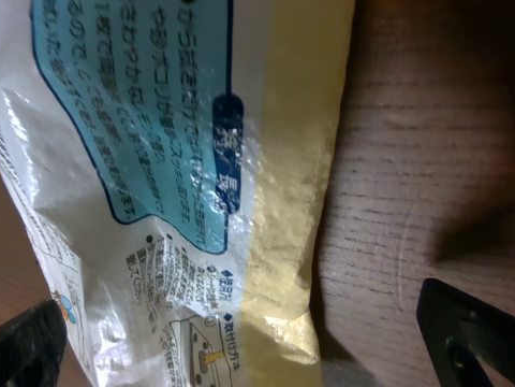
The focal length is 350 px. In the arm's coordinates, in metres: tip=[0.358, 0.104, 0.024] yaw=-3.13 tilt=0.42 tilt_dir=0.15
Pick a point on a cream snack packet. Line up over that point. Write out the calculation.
Cream snack packet: pixel (158, 102)
Spot straight below the gripper: (246, 289)
Error right in the image: about -0.014 m
Error up in the image: about 0.058 m
Image right, in the arm's axes = (cos(yaw), sin(yaw)) = (cos(-3.13), sin(-3.13)) = (-1.000, -0.012)
Image up, in the arm's axes = (-sin(yaw), cos(yaw)) = (0.012, -1.000)
Move = error right * image right + error up * image up = -0.014 * (-1.000, -0.012) + 0.058 * (0.012, -1.000) = (0.015, -0.058) m
New position = tip + move = (0.358, 0.104) + (0.015, -0.058) = (0.373, 0.046) m
Distance to move = sqrt(0.015^2 + (-0.058)^2) = 0.060 m
Lined up to begin with (within 0.02 m)? 0.060 >= 0.02, so no
